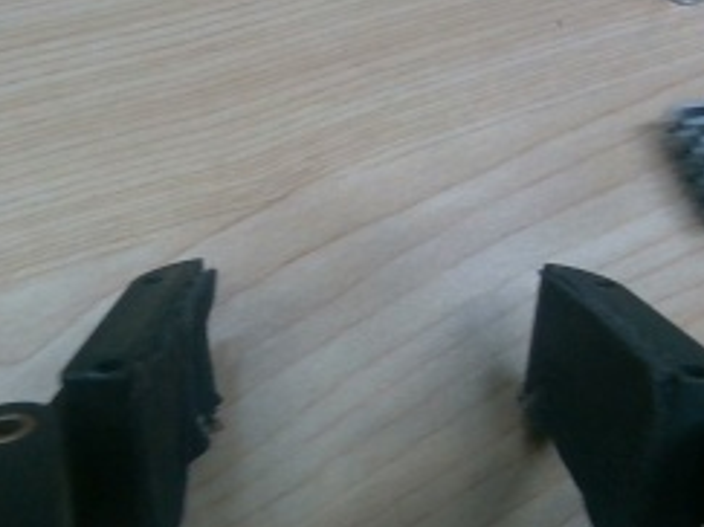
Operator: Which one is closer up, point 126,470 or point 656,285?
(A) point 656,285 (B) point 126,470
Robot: (B) point 126,470
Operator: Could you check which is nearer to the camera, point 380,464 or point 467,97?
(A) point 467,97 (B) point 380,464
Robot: (B) point 380,464
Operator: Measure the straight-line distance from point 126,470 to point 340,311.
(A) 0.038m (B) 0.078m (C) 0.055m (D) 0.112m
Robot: (C) 0.055m
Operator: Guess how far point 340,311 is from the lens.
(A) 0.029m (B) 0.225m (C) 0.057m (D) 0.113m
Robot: (D) 0.113m
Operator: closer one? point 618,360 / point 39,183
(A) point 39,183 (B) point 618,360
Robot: (B) point 618,360
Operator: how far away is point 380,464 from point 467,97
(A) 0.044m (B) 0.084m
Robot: (B) 0.084m
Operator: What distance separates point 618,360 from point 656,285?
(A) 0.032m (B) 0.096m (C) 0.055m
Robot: (C) 0.055m
